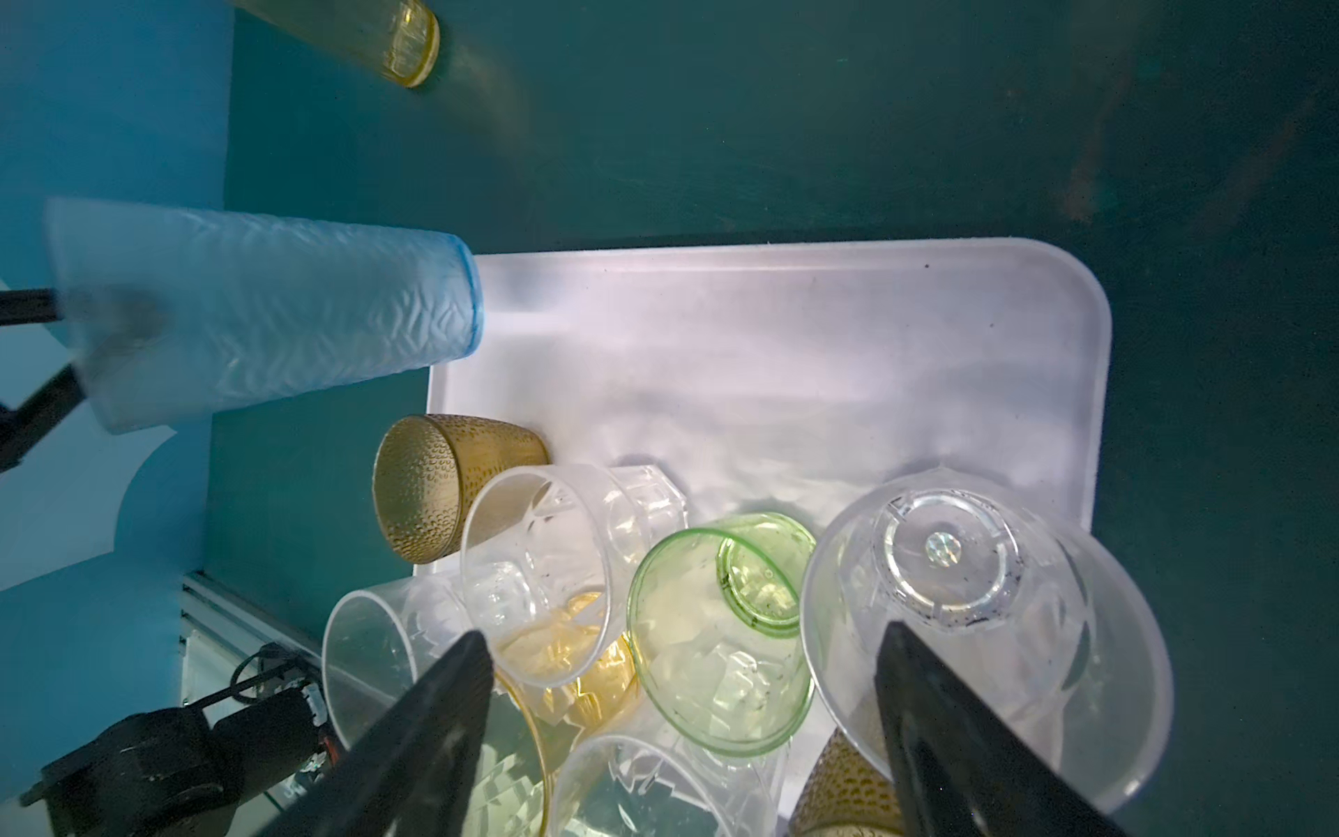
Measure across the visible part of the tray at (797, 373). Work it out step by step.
Actual size ≈ 39.1 cm
Edges: (428, 399), (1106, 381)
Size in pixels = √((1106 − 428)² + (399 − 381)²) = 678 px
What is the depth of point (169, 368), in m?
0.17
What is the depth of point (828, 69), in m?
0.23
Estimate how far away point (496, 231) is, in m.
0.34
